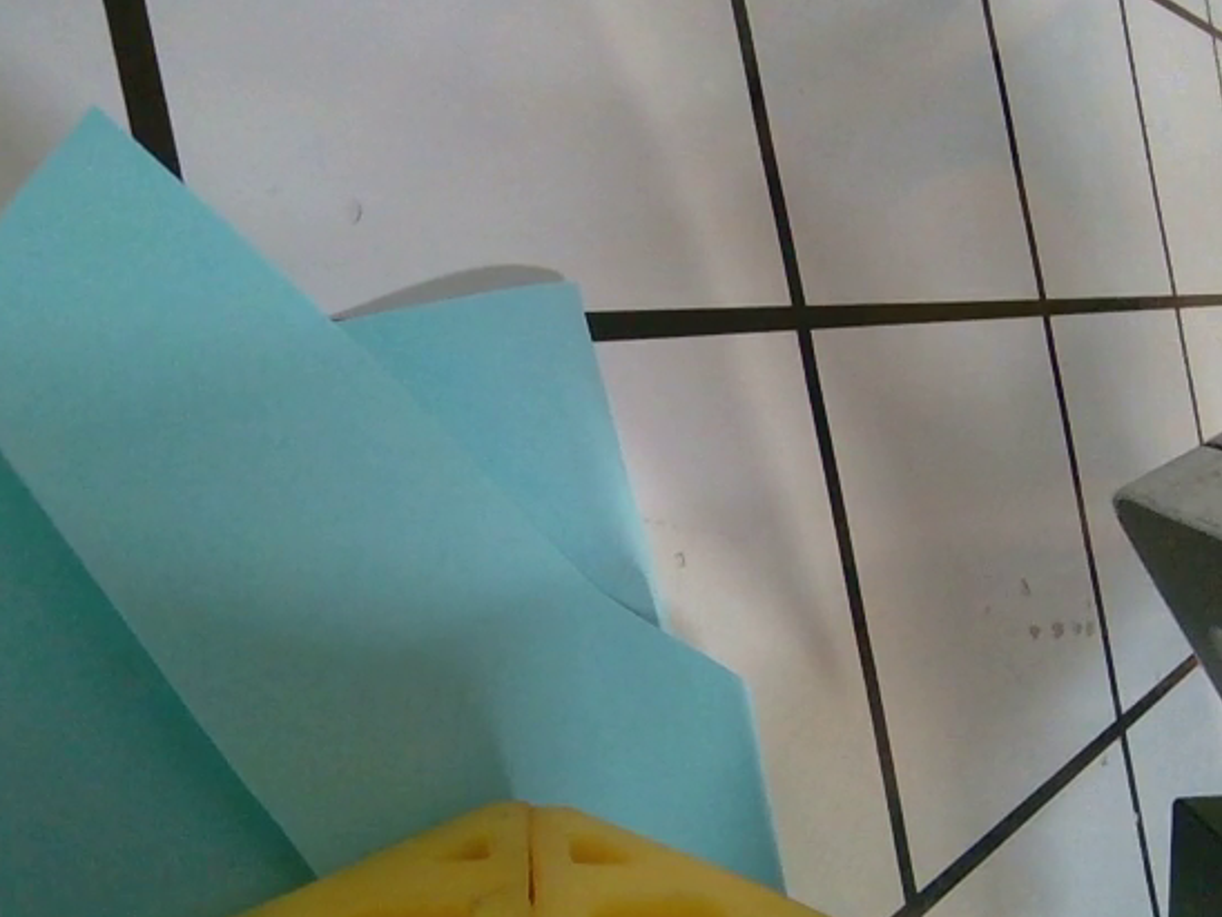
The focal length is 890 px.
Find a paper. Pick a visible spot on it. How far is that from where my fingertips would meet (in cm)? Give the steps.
Where the fingertips would meet: at (519, 853), depth ≈ 9.4 cm
Paper: at (400, 661), depth ≈ 8.7 cm
Ahead = object depth - fingertip depth = 8.7 - 9.4 = -0.7 cm
Right of the fingertips ≈ -1.2 cm
Down from the fingertips ≈ -2.1 cm
Straight-line distance = sqrt(ahead^2 + right^2 + down^2) = sqrt((-0.7)^2 + (-1.2)^2 + (-2.1)^2) = 2.5 cm
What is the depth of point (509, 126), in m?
0.110
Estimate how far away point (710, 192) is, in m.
0.132
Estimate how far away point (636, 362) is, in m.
0.119
